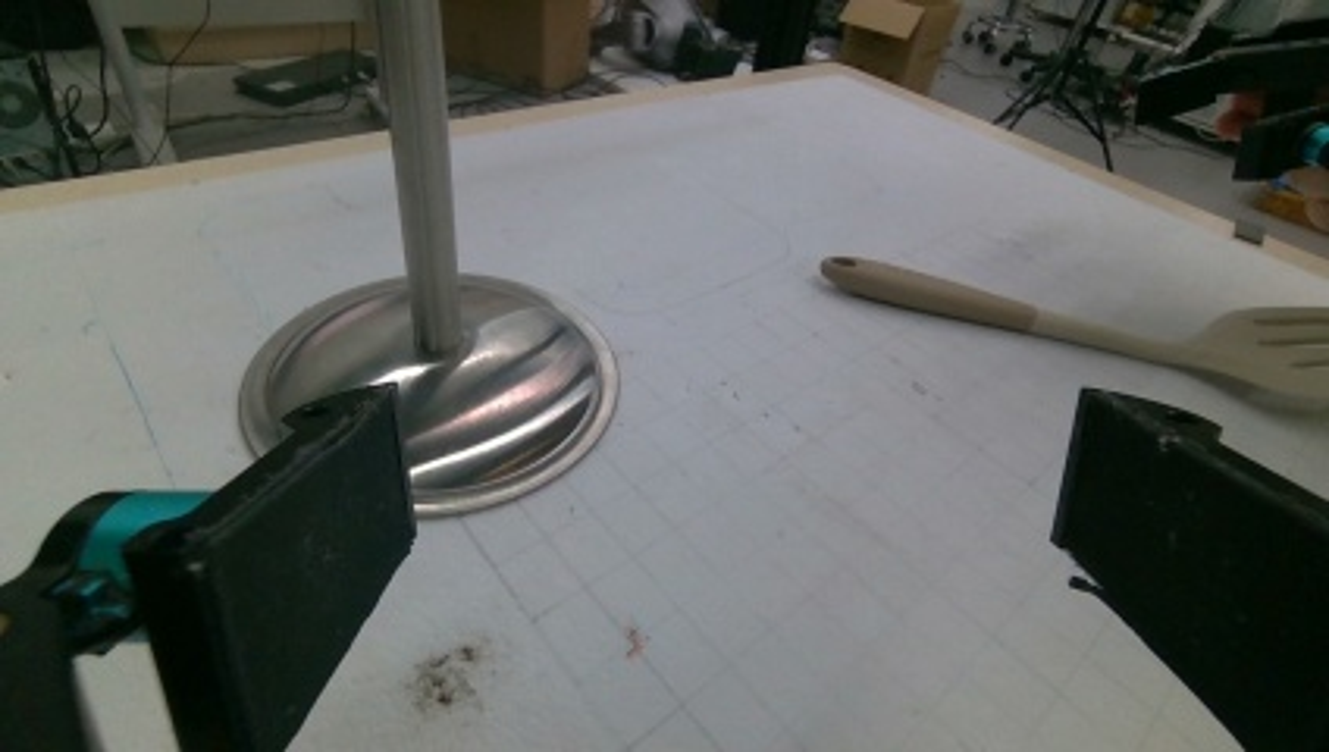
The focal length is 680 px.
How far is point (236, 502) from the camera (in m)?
0.060
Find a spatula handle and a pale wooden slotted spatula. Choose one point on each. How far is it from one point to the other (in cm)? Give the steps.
Spatula handle: at (872, 280), depth ≈ 36.7 cm
Pale wooden slotted spatula: at (1261, 349), depth ≈ 37.4 cm
Gap in the image plane ≈ 22.2 cm
Depth gap = 37.4 - 36.7 = 0.7 cm
Straight-line distance = sqrt(gap in the image plane^2 + depth gap^2) = sqrt(22.2^2 + 0.7^2) = 22.2 cm
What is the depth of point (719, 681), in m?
0.204
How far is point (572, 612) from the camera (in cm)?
21.4
